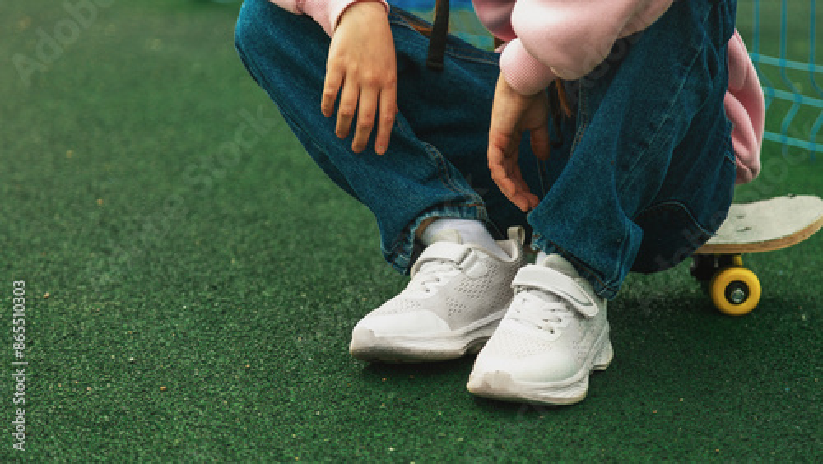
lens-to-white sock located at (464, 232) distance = 146 centimeters.
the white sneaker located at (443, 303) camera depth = 142 centimeters.
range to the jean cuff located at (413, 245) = 149 centimeters.
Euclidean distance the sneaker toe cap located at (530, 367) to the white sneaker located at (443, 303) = 14 centimeters.
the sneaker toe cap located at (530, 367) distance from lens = 132 centimeters.
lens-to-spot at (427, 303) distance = 141 centimeters.
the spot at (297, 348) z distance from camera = 147 centimeters.
